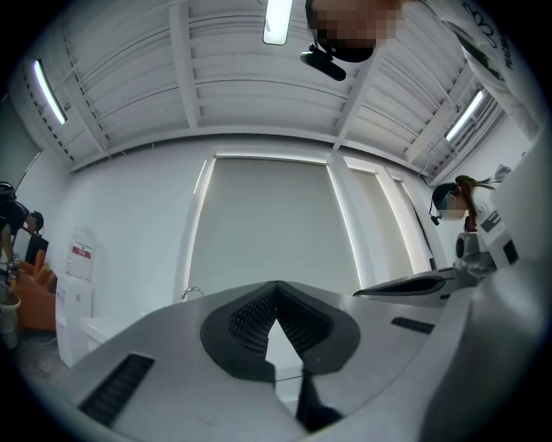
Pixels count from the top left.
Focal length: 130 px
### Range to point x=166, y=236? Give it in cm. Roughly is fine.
Roughly 84 cm from the viewpoint.

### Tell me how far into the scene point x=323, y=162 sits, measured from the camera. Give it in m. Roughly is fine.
1.63 m from the camera.

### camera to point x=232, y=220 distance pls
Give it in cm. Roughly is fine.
Roughly 116 cm from the viewpoint.

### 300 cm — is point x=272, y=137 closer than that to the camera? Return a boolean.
true

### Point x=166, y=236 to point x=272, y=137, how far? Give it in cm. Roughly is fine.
The distance is about 162 cm.

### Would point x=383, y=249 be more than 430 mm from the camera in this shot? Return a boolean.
true

